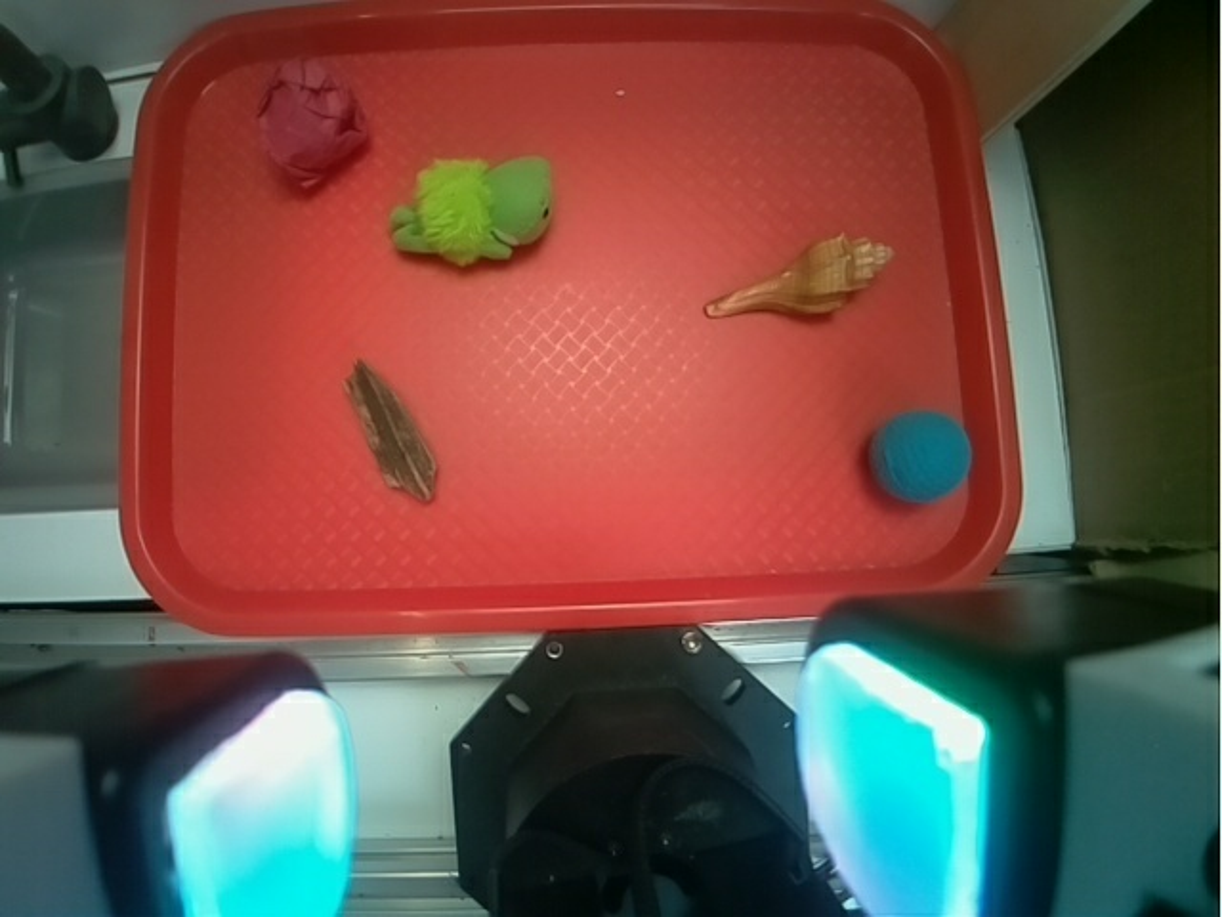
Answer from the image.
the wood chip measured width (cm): 2.4
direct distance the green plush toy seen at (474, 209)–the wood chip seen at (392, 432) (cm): 10.1
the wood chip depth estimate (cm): 27.8
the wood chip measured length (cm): 7.1
